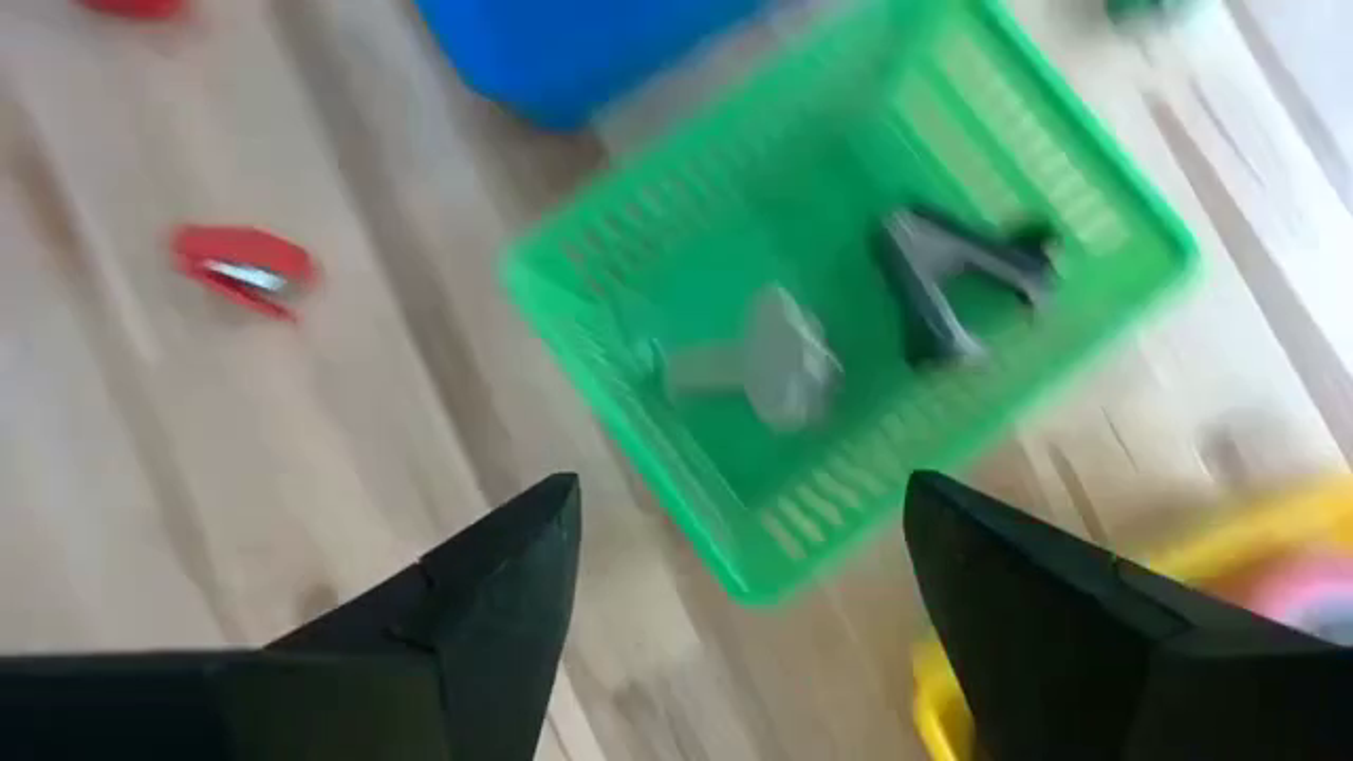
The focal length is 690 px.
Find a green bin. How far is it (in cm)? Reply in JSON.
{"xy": [846, 297], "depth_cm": 23.2}
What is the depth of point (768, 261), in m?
0.23
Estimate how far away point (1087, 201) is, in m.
0.19
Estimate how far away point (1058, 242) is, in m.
0.20
